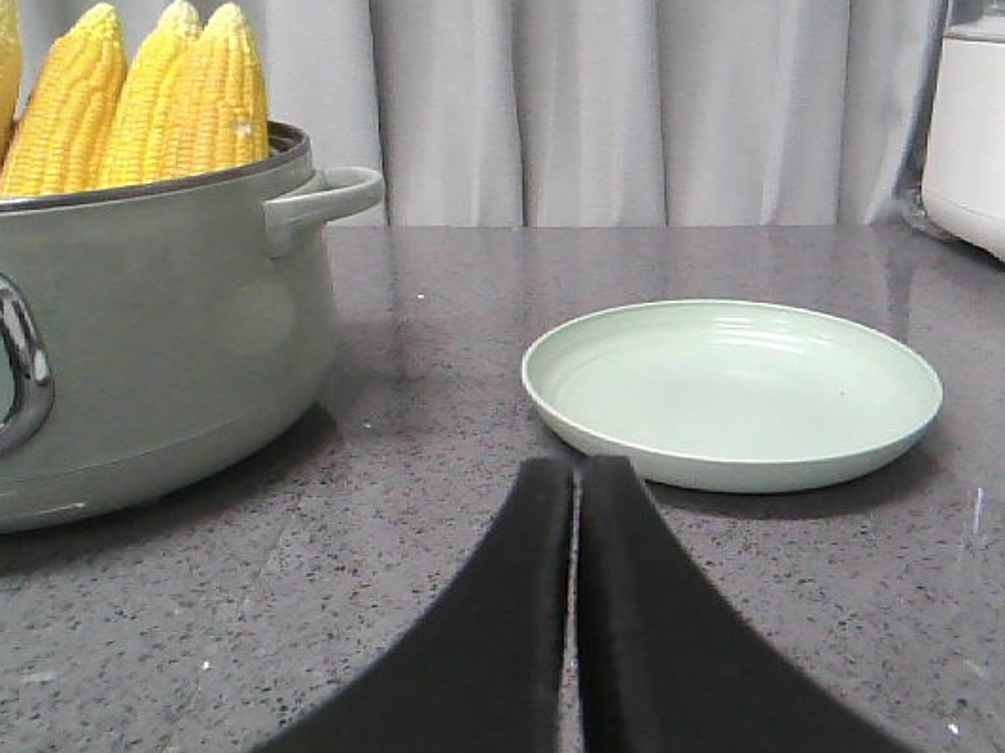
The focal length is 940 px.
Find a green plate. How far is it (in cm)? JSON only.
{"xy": [723, 396], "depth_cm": 47.5}
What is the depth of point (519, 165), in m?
0.83
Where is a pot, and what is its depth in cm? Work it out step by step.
Position in the image: (156, 316)
Endpoints: (133, 188), (209, 473)
Size in pixels = √((209 − 133)² + (473 − 188)²) = 295 px
Actual size ≈ 11.9 cm
Distance from the camera = focal length × actual size ÷ size in pixels = 940 × 11.9 ÷ 295 = 37.9 cm
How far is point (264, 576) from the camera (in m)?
0.35
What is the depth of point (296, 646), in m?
0.31
